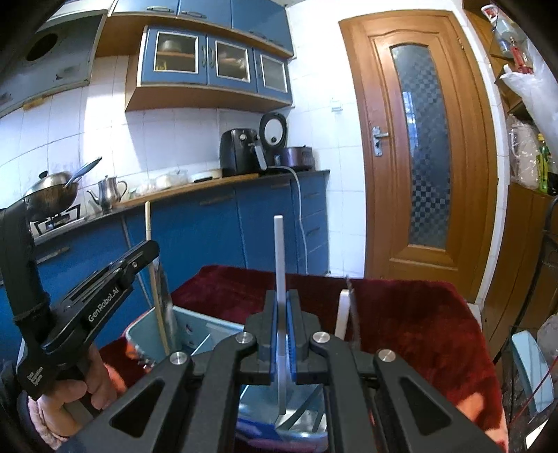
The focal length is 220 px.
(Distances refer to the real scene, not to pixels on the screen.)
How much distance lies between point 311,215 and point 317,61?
1.124 meters

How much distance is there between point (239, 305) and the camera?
36.2 centimetres

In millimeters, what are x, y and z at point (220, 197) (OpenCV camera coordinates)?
(-233, -176, 803)

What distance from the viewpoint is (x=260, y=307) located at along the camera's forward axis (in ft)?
1.160

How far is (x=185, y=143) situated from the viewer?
1.105m

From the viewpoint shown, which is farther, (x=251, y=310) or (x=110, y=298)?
(x=251, y=310)

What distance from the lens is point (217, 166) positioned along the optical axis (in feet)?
4.289

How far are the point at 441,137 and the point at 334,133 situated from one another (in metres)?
0.699

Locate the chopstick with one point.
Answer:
(148, 223)

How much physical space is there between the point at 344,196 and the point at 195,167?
981 millimetres

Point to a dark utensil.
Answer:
[354,316]

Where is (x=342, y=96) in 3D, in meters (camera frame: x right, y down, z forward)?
(0.406, -0.944, 1.106)

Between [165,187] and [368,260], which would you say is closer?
[165,187]

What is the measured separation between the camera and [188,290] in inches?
16.44

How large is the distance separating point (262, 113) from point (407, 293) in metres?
1.666

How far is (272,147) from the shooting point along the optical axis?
4.457 ft

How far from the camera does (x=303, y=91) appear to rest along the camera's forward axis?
1.253 meters

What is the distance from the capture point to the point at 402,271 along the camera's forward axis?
120.3 centimetres

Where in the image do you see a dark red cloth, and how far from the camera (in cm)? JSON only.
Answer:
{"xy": [400, 313], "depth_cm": 28.0}

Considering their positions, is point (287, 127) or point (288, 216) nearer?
point (288, 216)

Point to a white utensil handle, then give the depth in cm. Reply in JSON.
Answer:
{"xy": [279, 251], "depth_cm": 10.5}
